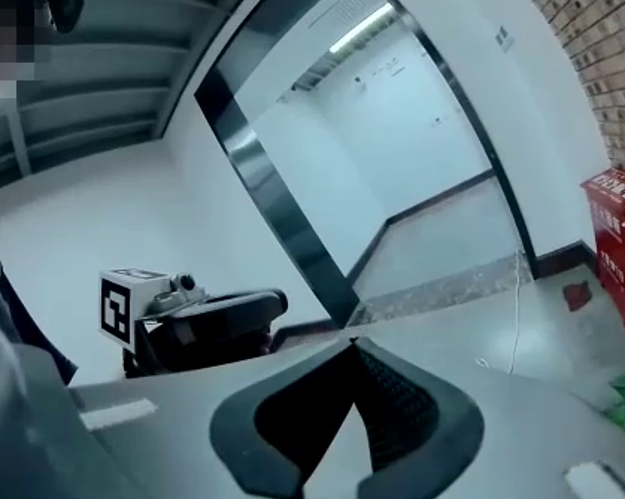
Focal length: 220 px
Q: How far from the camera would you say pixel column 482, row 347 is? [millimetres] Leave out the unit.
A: 973
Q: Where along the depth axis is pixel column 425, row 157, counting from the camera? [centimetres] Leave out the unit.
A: 350.4
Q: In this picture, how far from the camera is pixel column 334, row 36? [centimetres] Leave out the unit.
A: 195.9
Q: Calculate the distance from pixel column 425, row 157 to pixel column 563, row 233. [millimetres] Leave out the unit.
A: 3175
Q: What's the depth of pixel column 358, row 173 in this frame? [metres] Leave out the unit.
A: 4.231
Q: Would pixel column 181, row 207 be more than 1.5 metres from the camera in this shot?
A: yes
